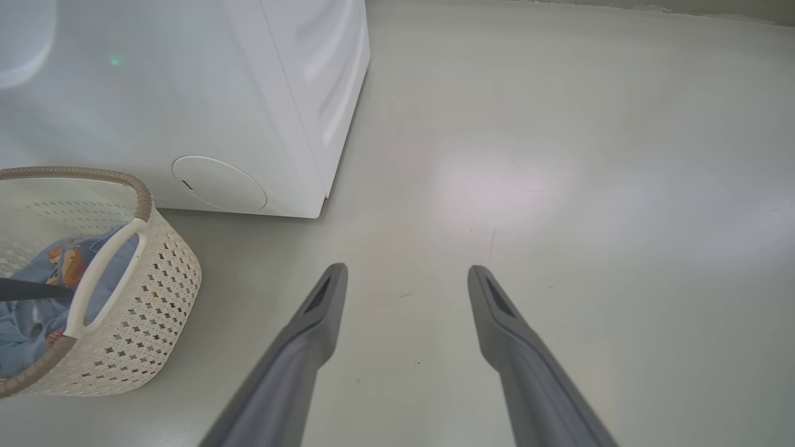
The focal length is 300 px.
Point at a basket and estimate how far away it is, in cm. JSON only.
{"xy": [64, 202], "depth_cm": 33.9}
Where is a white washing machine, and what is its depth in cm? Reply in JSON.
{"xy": [191, 94], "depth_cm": 24.6}
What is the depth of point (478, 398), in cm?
29.7
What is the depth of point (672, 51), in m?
0.62
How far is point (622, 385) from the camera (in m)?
0.29
